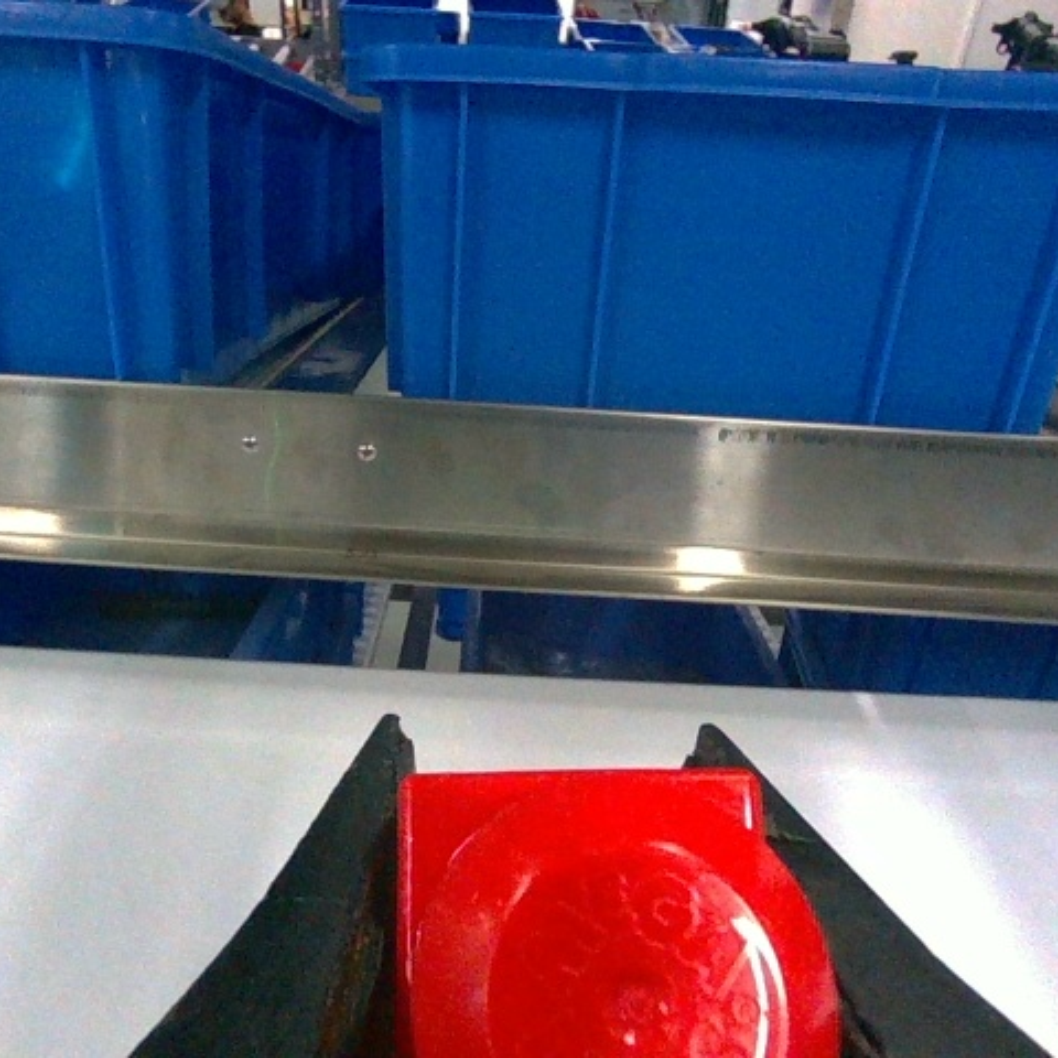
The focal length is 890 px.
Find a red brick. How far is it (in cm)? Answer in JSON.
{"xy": [605, 904], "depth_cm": 6.4}
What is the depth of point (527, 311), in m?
0.408
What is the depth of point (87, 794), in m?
0.438
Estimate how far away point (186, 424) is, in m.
0.420
